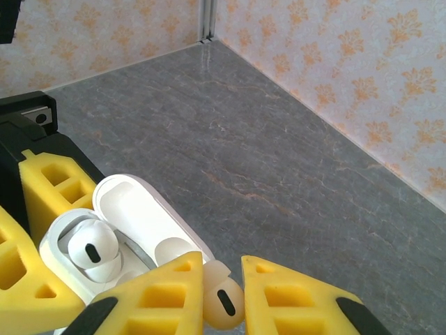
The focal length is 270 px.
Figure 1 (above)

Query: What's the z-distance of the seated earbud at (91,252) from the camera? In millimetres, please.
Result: ~89 mm.
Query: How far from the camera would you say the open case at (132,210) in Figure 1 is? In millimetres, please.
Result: ~104 mm.
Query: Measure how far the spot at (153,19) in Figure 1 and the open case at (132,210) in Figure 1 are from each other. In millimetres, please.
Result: ~752 mm.
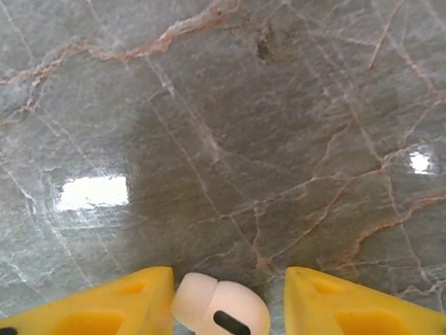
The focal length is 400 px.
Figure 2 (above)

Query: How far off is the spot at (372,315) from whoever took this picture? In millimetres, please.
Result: ~72 mm.
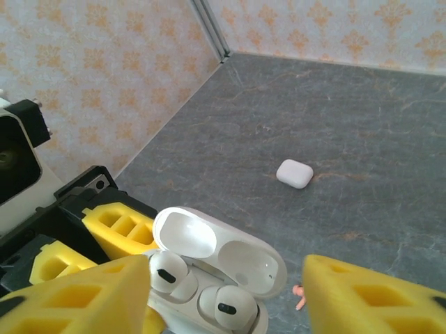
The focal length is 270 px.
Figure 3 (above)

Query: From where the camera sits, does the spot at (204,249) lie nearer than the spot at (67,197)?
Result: Yes.
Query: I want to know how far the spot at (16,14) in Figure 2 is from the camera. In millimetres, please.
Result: ~72 mm.
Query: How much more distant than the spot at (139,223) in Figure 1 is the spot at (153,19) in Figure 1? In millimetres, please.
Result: ~614 mm.
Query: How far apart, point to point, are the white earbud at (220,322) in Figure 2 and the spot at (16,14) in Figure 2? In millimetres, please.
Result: ~75 mm.
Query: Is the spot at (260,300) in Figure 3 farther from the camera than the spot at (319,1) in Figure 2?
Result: Yes.
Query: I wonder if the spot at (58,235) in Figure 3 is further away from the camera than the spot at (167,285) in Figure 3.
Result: Yes.
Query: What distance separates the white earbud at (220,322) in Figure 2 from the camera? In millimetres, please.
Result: ~91 mm.
